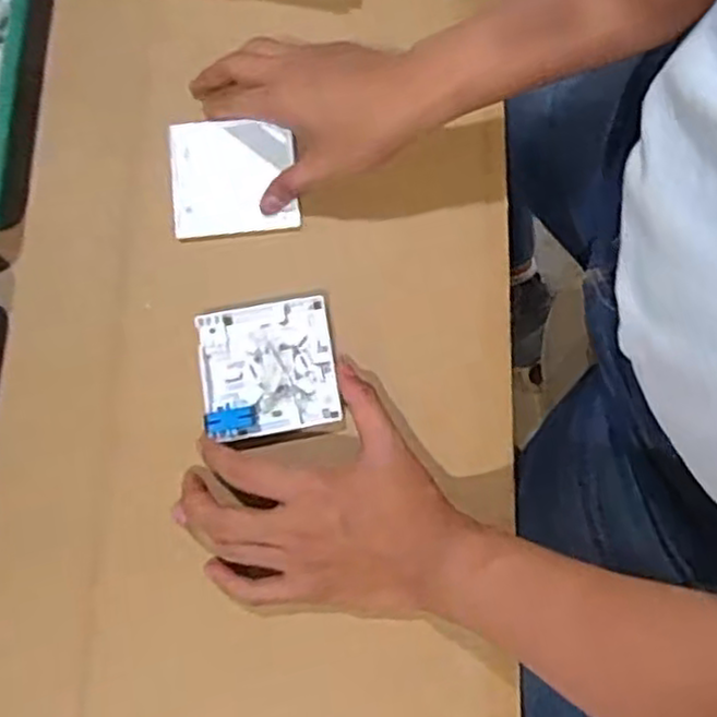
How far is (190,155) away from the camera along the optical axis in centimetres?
56.2

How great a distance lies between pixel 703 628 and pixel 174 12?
545 millimetres

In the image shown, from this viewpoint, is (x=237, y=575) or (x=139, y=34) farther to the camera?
(x=139, y=34)

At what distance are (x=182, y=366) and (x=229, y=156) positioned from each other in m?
0.155

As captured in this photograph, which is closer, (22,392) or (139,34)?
(22,392)

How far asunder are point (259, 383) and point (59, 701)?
0.734 ft

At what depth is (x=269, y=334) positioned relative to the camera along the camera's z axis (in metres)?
0.532

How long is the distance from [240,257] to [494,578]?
27.8cm

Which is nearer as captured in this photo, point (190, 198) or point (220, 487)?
point (220, 487)

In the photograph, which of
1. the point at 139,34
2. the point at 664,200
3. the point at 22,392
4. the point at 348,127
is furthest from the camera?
the point at 139,34

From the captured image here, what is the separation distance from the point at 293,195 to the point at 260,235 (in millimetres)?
38

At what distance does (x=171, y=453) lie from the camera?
1.776 feet

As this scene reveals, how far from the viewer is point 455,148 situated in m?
0.556

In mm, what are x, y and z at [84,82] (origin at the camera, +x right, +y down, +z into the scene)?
(-202, -206, 574)

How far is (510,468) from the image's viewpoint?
0.519 meters

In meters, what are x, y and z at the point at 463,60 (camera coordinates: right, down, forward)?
(0.064, -0.183, 0.447)

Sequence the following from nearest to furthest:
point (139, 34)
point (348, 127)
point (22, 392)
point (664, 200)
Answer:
point (664, 200) → point (348, 127) → point (22, 392) → point (139, 34)

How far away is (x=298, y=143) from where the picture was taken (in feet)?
1.660

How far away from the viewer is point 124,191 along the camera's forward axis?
0.569 m

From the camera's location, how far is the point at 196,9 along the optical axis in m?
0.581

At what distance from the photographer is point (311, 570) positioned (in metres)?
0.484

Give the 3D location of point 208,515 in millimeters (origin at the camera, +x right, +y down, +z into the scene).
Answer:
(-87, 92, 483)

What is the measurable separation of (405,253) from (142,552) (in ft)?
0.875
